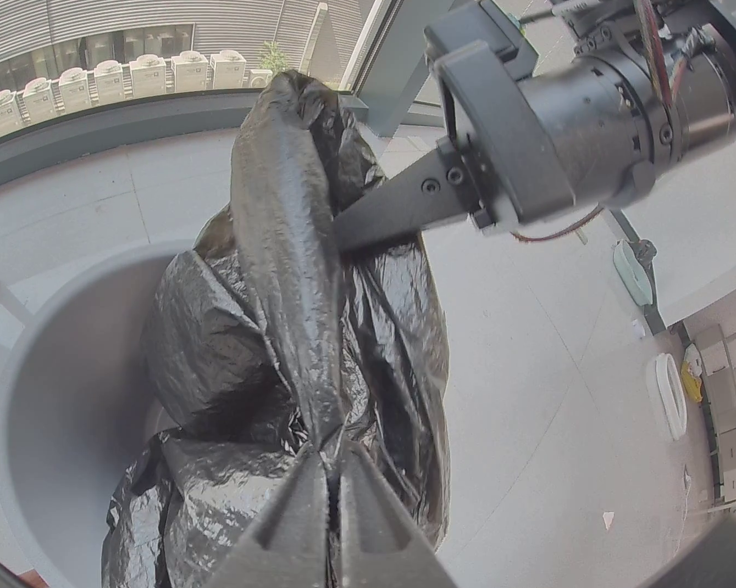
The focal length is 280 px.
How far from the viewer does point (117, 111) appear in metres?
0.377

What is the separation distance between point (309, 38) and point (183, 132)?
1.246 ft

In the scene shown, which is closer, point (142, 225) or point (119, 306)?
point (119, 306)

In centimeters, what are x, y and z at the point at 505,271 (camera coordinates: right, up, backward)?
(37.2, 6.0, -74.6)

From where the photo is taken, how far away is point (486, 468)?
17.58 inches

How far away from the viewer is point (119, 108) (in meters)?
0.381

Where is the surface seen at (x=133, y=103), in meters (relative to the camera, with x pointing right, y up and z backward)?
(-0.469, 0.407, -0.402)

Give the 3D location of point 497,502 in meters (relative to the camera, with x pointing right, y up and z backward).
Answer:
(0.244, -0.367, -0.425)

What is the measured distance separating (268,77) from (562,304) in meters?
1.053

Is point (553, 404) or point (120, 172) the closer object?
point (120, 172)

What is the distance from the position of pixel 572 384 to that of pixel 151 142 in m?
1.160

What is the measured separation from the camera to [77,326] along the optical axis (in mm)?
110

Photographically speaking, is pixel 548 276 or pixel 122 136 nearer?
pixel 122 136

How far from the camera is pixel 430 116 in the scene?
96.6cm

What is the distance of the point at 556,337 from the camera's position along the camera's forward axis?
731 millimetres

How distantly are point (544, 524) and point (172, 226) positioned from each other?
90.6cm

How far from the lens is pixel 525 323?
2.245 feet

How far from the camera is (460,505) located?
1.294ft

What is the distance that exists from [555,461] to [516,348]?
27.5 cm

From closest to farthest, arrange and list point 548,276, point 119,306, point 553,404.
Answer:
1. point 119,306
2. point 553,404
3. point 548,276

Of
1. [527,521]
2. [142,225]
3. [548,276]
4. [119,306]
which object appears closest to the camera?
[119,306]

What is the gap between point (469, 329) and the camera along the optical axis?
1.897ft

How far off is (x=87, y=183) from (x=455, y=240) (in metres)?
0.798
